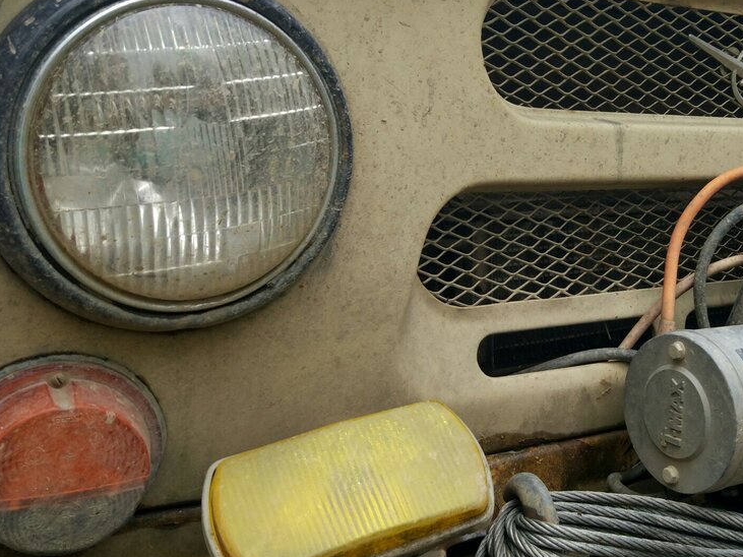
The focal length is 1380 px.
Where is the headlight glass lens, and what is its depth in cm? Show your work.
Location: (176, 151)
Edges: (42, 242), (308, 62)
Span in the image = sqrt((308 - 42)^2 + (242 - 62)^2) = 321 px
True span ≈ 16.9 cm
Distance = focal length * true span / span in the image = 1380 * 16.9 / 321 = 72.7 cm
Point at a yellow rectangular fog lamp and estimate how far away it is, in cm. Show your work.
Location: (344, 499)
Edges: (206, 541), (485, 458)
Span in the image = sqrt((485 - 206)^2 + (541 - 458)^2) = 291 px
True span ≈ 15.6 cm
Distance = focal length * true span / span in the image = 1380 * 15.6 / 291 = 74.0 cm
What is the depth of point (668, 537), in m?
0.839
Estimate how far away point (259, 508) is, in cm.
72.7
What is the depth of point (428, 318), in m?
0.887
